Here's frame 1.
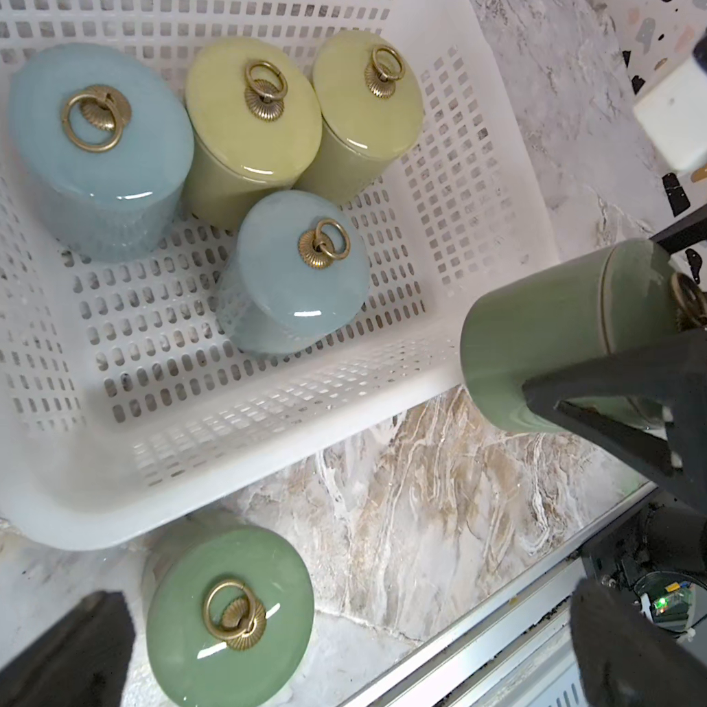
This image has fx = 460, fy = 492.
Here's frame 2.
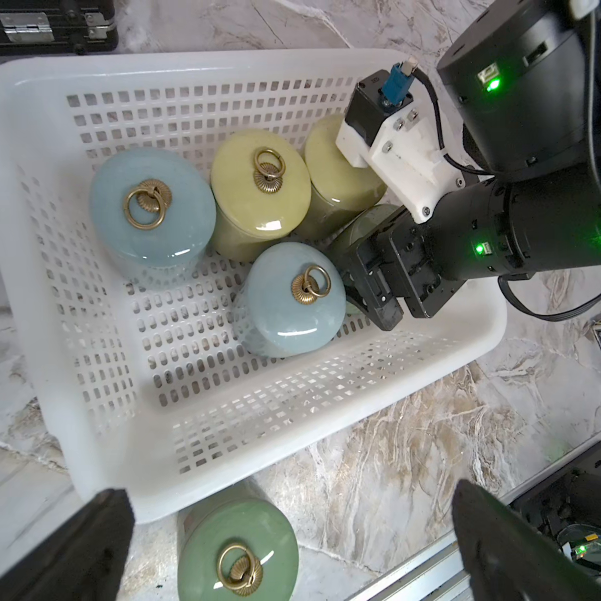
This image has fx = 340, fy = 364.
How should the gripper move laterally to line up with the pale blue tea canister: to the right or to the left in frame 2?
left
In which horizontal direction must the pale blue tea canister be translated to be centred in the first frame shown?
right
